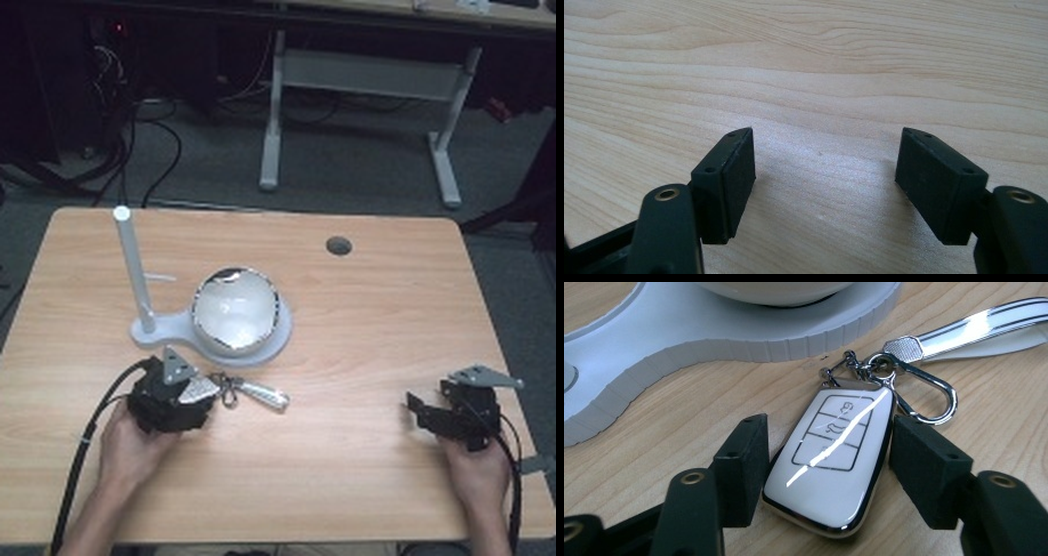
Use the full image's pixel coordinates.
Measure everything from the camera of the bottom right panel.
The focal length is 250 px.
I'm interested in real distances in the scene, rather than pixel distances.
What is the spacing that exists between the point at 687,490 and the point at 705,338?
0.091m

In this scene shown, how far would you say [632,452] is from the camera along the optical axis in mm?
115

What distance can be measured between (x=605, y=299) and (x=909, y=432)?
20.5cm

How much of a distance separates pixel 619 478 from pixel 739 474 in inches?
3.09

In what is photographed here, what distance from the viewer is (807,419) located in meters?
0.105

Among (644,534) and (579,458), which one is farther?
(579,458)

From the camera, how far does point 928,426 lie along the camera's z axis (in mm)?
82

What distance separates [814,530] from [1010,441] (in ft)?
0.316

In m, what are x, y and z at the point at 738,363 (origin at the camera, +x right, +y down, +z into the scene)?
(-0.037, -0.031, 0.136)

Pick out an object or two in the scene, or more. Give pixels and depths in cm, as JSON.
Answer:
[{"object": "white key fob", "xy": [833, 454], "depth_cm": 9.5}, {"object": "chrome carabiner", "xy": [930, 396], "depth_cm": 12.2}]

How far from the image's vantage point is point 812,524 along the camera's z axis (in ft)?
0.280

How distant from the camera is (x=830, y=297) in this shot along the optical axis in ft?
0.448

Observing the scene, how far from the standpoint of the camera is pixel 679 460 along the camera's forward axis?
112 mm

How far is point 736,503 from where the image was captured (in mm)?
70

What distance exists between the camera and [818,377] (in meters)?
0.130

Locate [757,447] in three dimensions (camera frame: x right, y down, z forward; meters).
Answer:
(-0.016, 0.009, 0.080)

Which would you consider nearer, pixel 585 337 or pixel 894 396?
pixel 894 396

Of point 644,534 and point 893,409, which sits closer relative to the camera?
point 644,534
